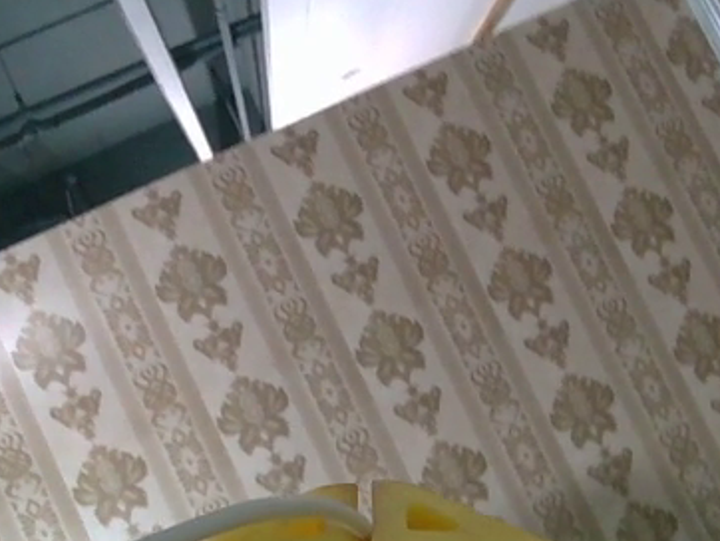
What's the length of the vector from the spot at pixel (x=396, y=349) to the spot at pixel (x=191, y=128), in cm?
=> 338 cm.
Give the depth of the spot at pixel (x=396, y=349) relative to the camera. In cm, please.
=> 74 cm.
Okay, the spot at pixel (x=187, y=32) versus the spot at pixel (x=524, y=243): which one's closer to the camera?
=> The spot at pixel (x=524, y=243).
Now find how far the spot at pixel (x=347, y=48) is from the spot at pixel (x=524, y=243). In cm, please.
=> 341 cm.
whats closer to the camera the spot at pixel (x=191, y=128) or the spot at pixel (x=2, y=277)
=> The spot at pixel (x=2, y=277).
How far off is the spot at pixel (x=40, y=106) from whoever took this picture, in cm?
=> 362 cm.
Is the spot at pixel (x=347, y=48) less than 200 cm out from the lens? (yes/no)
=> No.
